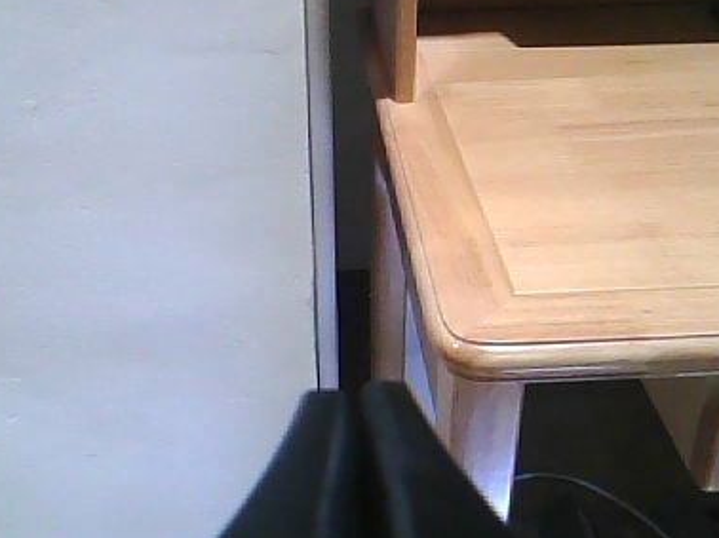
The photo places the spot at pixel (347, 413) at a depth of 10.9 centimetres.
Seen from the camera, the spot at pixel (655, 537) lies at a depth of 132.3 centimetres.
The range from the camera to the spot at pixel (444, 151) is 63.3 centimetres.
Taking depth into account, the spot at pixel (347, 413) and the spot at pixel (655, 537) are 132.7 centimetres apart.
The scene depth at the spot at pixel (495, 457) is 51.8 centimetres.
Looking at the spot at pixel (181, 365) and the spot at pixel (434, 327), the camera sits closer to the spot at pixel (434, 327).
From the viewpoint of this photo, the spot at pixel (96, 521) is 90.1 centimetres away.
